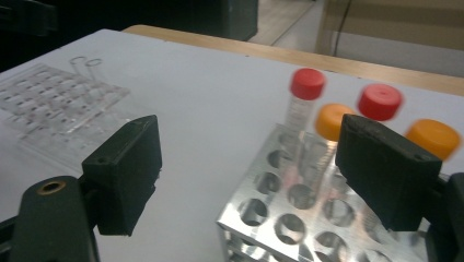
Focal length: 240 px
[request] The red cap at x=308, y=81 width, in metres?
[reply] roughly 0.018m
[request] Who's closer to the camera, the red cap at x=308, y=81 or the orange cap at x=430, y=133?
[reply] the orange cap
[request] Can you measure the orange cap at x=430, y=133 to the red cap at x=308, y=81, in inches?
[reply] roughly 2.6in
